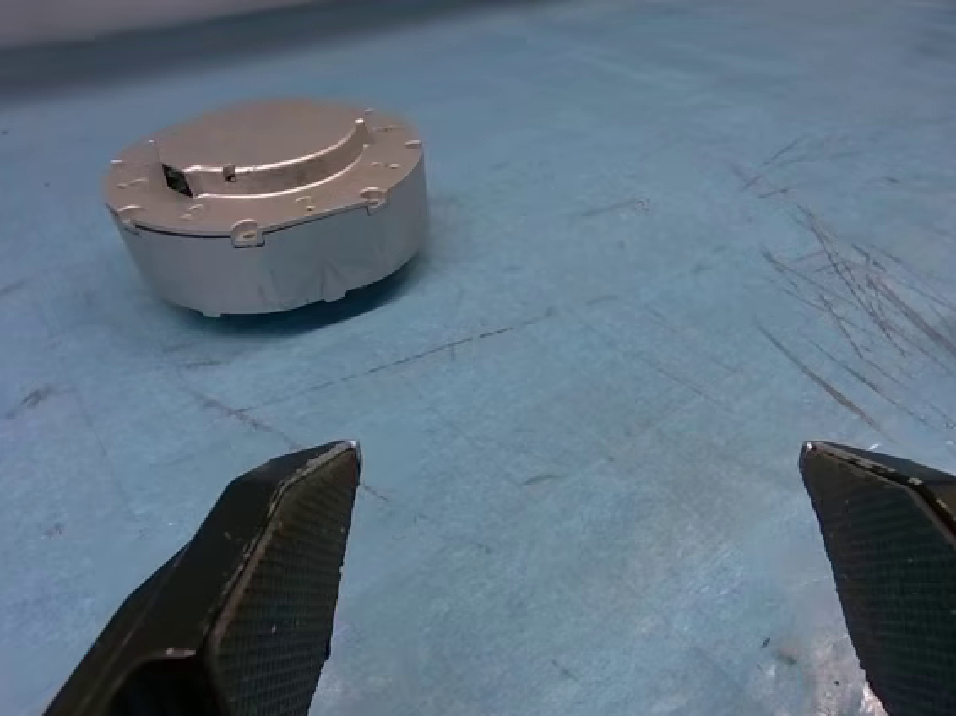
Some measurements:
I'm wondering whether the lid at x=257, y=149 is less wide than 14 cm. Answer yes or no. Yes.
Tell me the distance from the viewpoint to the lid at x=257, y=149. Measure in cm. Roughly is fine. Roughly 20 cm.
